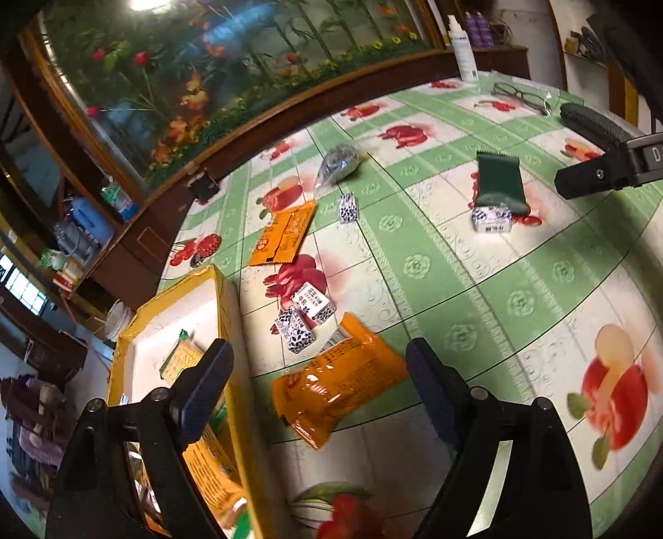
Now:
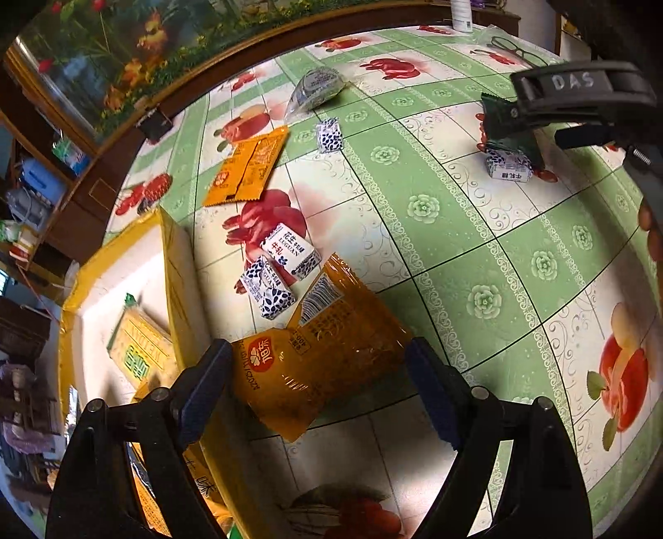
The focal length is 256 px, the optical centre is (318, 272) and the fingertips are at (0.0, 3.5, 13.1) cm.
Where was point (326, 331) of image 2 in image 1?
[336, 359]
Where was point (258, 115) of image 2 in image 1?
[292, 187]
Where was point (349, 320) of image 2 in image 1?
[353, 351]
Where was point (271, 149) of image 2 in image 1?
[302, 221]
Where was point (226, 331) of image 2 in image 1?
[261, 361]
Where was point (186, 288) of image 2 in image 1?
[232, 328]
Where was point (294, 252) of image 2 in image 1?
[315, 303]
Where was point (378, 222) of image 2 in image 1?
[380, 280]
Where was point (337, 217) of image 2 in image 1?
[350, 277]
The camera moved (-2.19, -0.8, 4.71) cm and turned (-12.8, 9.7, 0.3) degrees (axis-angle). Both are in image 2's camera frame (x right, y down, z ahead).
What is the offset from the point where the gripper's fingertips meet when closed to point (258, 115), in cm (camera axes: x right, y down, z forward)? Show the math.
Match in image 1: (292, 187)
Lens distortion: too large to triangulate
Depth ≈ 26.2 cm
Right of the camera ≈ -7.3 cm
Down from the camera ≈ -18.9 cm
Offset = (right, down, depth) - fingertips = (-7.3, -18.9, 26.2) - (0.0, 3.5, 13.1) = (-7.3, -22.4, 13.1) cm
Between the fingers? no
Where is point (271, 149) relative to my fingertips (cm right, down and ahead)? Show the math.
Match in image 1: (302, 221)
Lens distortion: too large to triangulate
Depth ≈ 20.0 cm
Right of the camera ≈ -4.1 cm
Down from the camera ≈ -10.5 cm
Offset = (right, down, depth) - fingertips = (-4.1, -10.5, 20.0) - (0.0, 3.5, 13.1) = (-4.1, -14.0, 6.9) cm
Between the fingers? no
